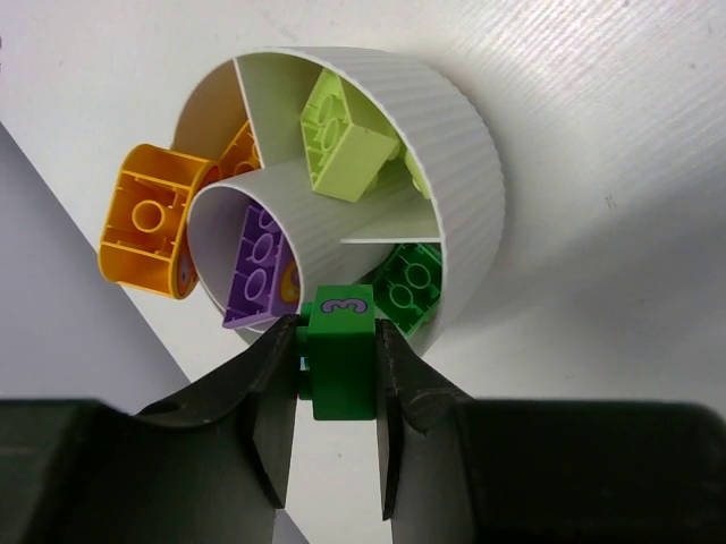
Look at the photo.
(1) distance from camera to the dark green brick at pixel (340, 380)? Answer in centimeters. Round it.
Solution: 9 centimeters
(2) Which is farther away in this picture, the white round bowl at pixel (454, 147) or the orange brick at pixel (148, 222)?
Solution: the orange brick
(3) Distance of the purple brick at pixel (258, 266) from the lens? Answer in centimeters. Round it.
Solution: 19 centimeters
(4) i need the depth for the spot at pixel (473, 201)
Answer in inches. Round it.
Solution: 6 inches
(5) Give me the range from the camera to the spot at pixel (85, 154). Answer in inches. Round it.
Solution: 17 inches
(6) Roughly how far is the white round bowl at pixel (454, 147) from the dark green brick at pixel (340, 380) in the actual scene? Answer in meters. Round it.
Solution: 0.10 meters
